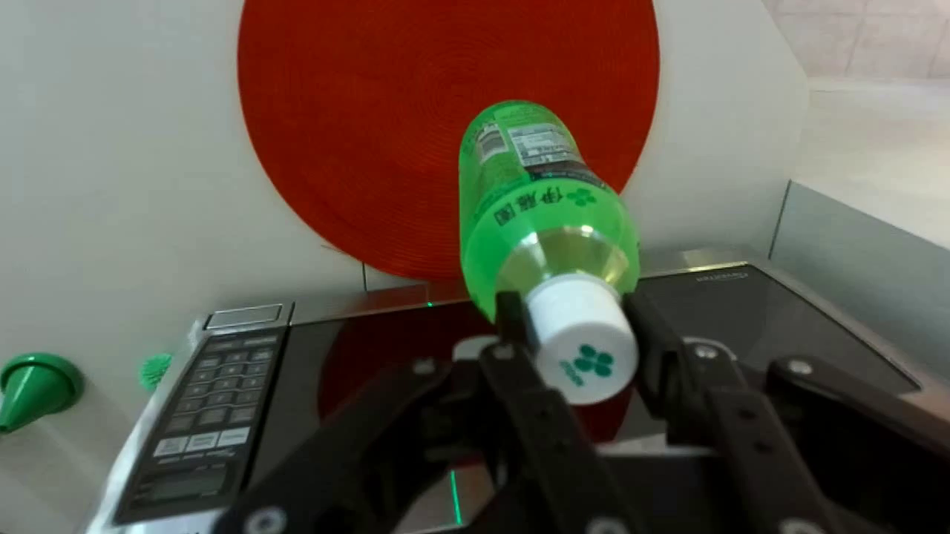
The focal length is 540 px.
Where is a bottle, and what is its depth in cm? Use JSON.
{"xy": [549, 242], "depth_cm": 18.0}
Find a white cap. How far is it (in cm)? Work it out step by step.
Position in the image: (588, 357)
Opposite edges: (559, 275), (601, 400)
Span in pixels = sqrt((601 - 559)^2 + (400 - 275)^2) = 132 px
Physical span ≈ 3.9 cm
Depth = focal length * physical span / span in pixels = 540 * 3.9 / 132 = 16.0 cm
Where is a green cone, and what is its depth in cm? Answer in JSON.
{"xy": [41, 380], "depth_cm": 52.3}
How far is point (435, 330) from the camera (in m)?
0.468
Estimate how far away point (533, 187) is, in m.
0.194
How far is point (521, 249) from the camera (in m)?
0.182
